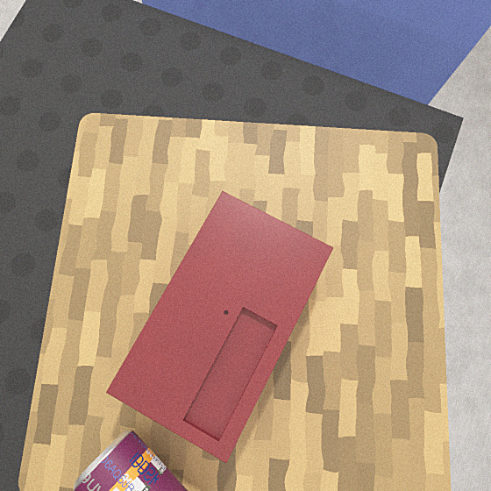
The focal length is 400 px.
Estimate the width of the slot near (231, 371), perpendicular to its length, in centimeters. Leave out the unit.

3.5

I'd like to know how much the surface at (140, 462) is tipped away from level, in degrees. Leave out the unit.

58

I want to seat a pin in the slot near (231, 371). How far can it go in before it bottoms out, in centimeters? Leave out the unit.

0.8

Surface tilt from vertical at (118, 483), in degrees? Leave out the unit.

74

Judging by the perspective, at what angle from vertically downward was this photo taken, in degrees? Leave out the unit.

12

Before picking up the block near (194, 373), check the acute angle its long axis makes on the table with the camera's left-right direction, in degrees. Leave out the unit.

62

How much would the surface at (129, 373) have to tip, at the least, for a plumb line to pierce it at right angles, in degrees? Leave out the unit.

0

